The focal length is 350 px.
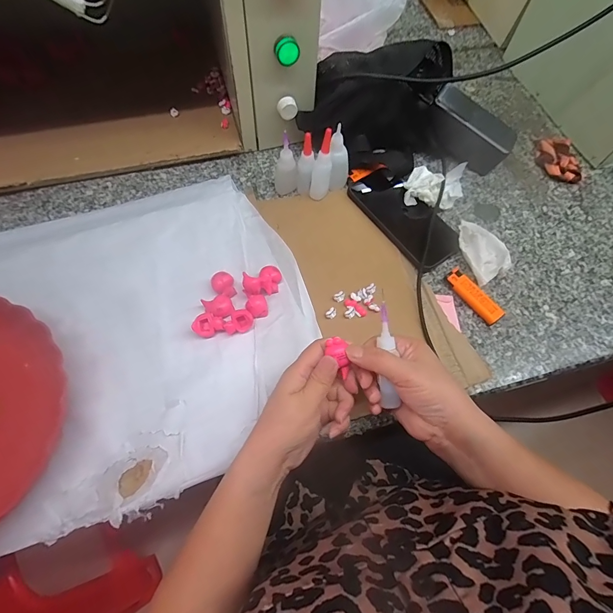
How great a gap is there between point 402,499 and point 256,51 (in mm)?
487

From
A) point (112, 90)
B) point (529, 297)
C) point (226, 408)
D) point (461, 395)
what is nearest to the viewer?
point (461, 395)

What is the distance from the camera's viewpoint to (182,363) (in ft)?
1.258

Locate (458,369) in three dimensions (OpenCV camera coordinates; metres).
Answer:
(0.174, 0.071, 0.404)

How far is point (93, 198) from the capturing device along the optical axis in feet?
1.583

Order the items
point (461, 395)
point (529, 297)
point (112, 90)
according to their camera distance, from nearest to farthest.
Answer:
point (461, 395), point (529, 297), point (112, 90)

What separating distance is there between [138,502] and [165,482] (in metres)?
0.029

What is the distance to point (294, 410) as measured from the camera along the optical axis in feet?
0.991

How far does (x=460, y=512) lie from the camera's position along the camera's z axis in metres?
0.246

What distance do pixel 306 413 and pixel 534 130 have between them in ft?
1.999

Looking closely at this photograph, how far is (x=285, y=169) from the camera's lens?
1.541ft

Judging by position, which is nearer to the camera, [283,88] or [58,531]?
[58,531]

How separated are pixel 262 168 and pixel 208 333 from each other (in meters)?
0.273

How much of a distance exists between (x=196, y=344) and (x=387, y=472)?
0.961ft

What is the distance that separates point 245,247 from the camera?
0.441 m

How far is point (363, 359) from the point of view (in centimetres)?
30.7

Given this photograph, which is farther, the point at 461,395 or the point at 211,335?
the point at 211,335

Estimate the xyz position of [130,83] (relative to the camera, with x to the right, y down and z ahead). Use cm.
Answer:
(-29.9, -37.9, 60.2)

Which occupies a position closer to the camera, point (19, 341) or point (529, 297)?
point (19, 341)

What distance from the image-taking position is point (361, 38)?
57.5 centimetres

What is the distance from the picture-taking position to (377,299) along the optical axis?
0.427 m

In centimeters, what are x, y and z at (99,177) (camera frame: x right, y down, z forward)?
(-28.9, -18.0, 49.6)

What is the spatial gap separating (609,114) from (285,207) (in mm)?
479
